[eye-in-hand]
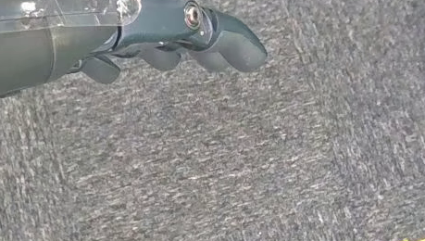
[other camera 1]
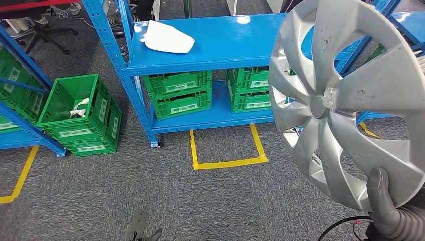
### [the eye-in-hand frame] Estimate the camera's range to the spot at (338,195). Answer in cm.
67.2 cm

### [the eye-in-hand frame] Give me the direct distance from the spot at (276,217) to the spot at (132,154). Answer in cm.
25.6 cm

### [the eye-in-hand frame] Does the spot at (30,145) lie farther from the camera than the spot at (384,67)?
no

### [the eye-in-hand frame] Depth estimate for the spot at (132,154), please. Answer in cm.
63.3 cm

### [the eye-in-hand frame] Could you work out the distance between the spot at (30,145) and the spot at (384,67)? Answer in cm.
61.5 cm

